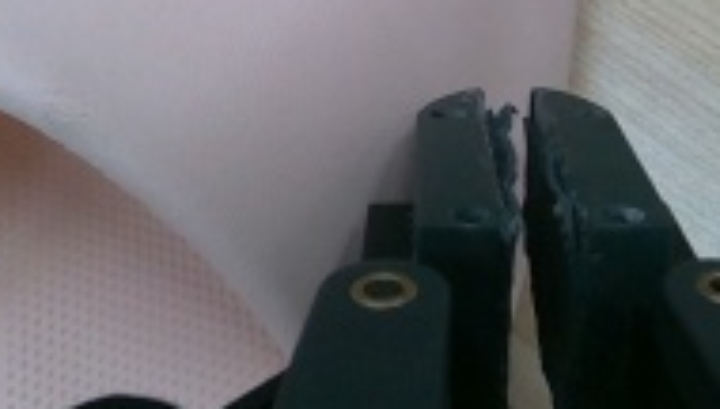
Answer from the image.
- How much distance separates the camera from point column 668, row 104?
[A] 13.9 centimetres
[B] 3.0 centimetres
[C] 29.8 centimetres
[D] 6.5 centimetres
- A
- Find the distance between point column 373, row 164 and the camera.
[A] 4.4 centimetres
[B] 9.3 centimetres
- B
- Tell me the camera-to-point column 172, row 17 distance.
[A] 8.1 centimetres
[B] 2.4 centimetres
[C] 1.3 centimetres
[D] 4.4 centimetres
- A
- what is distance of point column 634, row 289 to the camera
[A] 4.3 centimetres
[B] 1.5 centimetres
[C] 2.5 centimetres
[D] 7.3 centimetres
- D
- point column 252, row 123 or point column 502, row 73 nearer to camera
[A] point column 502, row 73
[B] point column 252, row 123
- B
